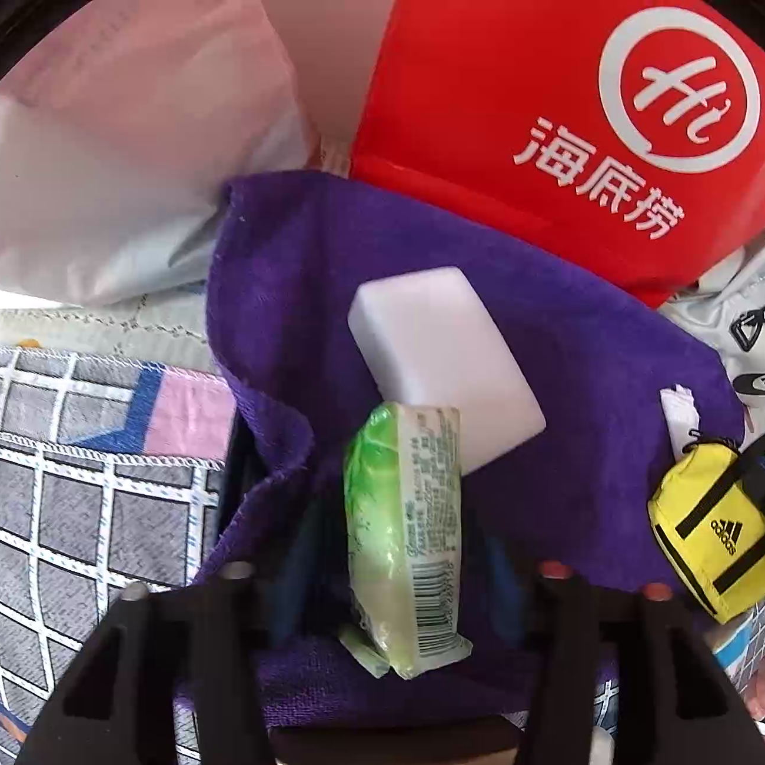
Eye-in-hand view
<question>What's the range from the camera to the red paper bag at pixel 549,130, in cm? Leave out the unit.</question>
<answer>10.4</answer>
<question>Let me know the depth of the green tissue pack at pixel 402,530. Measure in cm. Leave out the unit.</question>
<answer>8.4</answer>
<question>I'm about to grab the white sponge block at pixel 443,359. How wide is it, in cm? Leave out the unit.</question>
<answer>5.5</answer>
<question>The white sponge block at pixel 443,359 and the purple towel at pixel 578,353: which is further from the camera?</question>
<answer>purple towel</answer>
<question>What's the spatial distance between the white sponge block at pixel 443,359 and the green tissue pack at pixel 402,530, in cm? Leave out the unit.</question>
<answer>6.7</answer>
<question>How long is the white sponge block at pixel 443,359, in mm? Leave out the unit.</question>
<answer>80</answer>
